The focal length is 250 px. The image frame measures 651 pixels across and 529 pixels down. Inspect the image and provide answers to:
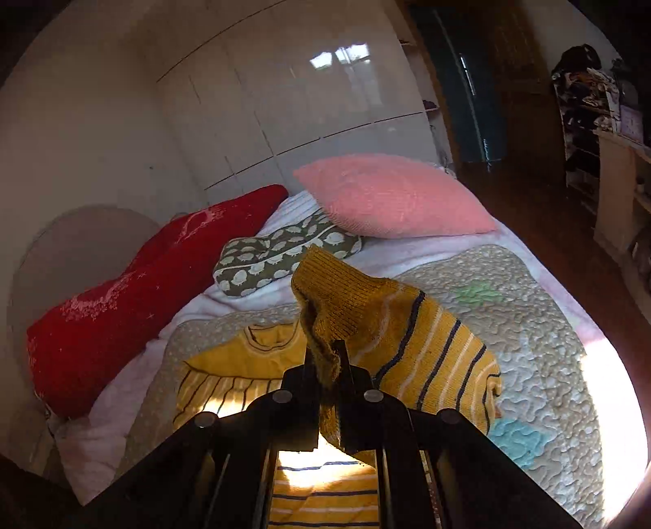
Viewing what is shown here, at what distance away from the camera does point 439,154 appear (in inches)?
80.08

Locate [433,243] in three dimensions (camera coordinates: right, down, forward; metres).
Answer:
(0.266, -0.088, 0.545)

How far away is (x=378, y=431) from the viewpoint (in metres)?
0.067

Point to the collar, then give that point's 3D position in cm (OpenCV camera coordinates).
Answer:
(269, 338), at (-10.0, 11.3, 47.2)

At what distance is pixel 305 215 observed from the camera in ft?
3.217

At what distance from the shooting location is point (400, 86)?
137.6cm

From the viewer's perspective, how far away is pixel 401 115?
1.523 m

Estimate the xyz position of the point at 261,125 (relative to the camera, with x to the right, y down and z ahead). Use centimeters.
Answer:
(-47.6, -125.0, 171.0)

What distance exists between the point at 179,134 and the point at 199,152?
0.305 m

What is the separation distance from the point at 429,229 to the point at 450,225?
0.056 m

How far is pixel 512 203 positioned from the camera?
1.443 metres

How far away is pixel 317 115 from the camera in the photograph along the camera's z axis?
161.4 cm

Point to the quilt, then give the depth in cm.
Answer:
(529, 305), 29.7 cm

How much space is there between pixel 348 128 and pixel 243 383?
6.136ft

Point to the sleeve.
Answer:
[407, 326]

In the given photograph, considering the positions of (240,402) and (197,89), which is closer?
(240,402)

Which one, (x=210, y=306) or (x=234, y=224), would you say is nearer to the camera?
(x=210, y=306)

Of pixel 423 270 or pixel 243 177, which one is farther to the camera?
pixel 243 177

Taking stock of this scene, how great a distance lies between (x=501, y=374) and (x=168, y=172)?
2439 millimetres

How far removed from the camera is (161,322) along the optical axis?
0.654m
